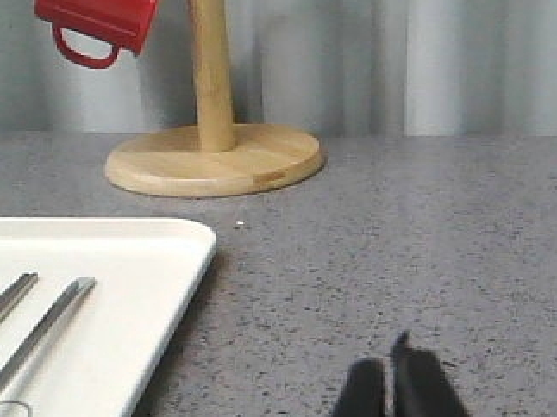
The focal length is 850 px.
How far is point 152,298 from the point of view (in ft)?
1.341

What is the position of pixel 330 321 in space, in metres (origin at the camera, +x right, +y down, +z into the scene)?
(0.023, 0.050, 0.380)

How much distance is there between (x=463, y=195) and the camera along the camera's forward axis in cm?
52.9

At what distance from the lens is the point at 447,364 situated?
1.112 feet

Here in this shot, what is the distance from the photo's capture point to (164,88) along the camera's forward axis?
70.1 cm

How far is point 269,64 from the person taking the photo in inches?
26.60

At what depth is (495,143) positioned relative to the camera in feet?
2.091

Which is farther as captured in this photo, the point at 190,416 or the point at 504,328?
the point at 504,328

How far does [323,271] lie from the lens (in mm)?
430

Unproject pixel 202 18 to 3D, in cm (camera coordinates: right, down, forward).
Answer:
(-5.0, -12.6, 57.1)

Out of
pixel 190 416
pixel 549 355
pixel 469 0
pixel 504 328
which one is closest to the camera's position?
pixel 190 416

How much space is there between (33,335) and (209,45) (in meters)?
0.270

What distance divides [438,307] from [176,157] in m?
0.262

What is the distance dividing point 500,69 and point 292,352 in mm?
383

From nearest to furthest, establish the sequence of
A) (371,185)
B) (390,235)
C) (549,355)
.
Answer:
1. (549,355)
2. (390,235)
3. (371,185)

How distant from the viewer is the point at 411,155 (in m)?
0.615

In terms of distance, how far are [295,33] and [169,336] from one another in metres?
0.349

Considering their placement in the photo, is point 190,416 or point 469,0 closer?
point 190,416

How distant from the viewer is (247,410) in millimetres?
319

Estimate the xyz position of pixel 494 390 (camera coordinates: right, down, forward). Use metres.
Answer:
(0.082, 0.070, 0.320)

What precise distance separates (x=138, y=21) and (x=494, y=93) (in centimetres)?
28.6

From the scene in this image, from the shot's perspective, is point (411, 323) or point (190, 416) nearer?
point (190, 416)

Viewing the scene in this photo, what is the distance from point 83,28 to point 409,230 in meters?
0.240
